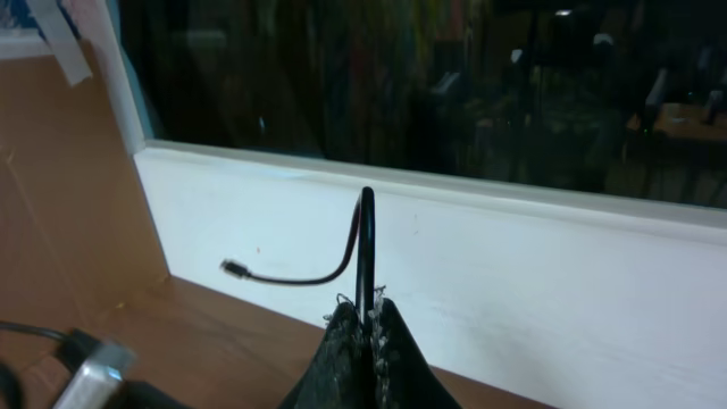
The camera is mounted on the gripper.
<question>Taking depth into account, what's the distance between the spot at 82,219 and the spot at 663,268?</question>
<answer>The spot at 82,219 and the spot at 663,268 are 105.2 cm apart.</answer>
<question>Please determine whether the spot at 617,339 is closer to the camera than the spot at 224,268.</question>
<answer>Yes</answer>
<question>I'm trying to tell which is farther from the camera, the spot at 24,317 or the spot at 663,268.</question>
<answer>Of the spot at 24,317 and the spot at 663,268, the one sitting further away is the spot at 24,317.</answer>
